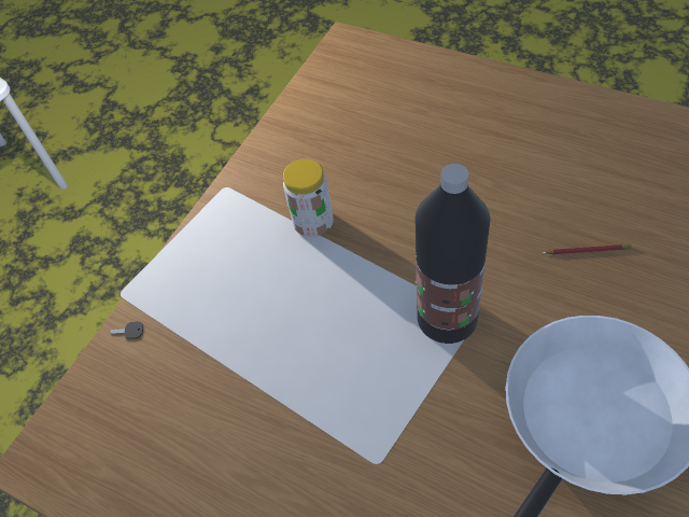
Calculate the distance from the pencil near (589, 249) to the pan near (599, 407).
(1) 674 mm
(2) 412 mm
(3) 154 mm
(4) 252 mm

4

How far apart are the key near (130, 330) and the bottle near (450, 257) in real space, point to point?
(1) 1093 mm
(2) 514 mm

2

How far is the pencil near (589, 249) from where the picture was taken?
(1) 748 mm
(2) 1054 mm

2

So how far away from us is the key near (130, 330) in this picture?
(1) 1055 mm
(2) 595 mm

1

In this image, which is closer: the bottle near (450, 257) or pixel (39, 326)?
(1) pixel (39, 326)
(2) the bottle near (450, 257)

2

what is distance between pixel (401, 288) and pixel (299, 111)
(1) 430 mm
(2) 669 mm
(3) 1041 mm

1

